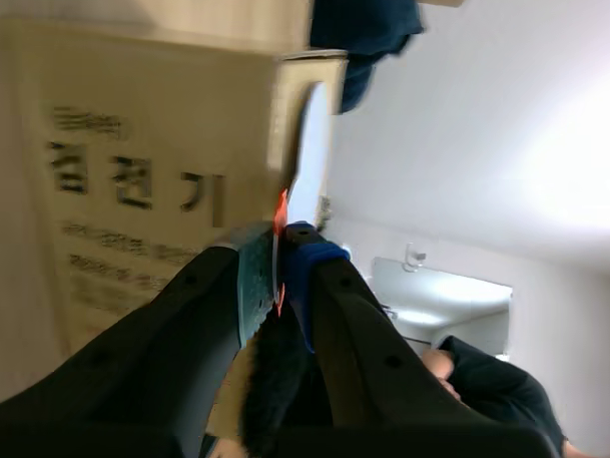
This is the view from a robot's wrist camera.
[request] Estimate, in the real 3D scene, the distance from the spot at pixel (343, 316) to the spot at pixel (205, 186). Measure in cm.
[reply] The distance is about 8.1 centimeters.
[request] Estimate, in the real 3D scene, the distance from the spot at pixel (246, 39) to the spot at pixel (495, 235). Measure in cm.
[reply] The distance is about 224.4 centimeters.
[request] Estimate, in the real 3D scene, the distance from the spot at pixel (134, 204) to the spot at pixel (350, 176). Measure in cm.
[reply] The distance is about 201.7 centimeters.
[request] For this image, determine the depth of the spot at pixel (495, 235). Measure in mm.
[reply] The spot at pixel (495, 235) sits about 2243 millimeters away.
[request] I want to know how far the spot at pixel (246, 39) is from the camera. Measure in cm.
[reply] The camera is 33.1 centimeters from the spot at pixel (246, 39).
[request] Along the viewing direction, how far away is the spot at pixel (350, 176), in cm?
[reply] It's about 212.4 centimeters away.
